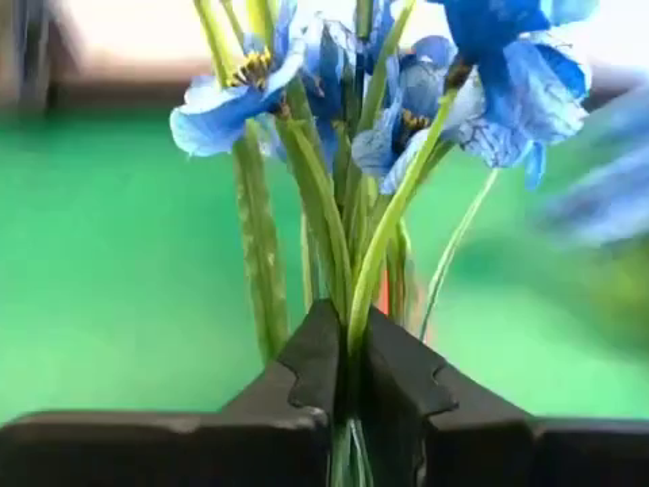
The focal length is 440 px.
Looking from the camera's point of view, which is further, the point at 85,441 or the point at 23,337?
the point at 23,337

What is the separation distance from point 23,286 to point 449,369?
197 millimetres

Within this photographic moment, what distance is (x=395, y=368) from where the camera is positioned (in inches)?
2.80

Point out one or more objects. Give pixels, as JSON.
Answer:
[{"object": "blue blossoms", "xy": [396, 81]}]

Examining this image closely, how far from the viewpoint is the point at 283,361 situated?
0.073m

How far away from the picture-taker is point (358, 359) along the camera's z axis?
3.26 inches

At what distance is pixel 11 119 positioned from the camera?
8.33 inches

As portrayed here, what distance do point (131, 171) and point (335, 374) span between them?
0.187m

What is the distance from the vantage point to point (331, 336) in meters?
0.084

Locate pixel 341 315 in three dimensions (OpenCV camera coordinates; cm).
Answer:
(0.3, 1.6, 9.5)

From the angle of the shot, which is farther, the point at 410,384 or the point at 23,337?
the point at 23,337

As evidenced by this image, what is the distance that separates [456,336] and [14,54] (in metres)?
0.247

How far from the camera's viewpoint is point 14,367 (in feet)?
0.583

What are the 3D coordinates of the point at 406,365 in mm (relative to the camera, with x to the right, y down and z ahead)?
(13, 20, 73)

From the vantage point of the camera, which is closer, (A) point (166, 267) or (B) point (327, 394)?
(B) point (327, 394)

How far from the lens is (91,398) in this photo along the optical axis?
7.09 inches

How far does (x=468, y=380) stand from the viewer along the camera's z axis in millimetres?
69

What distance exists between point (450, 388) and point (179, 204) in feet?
0.596
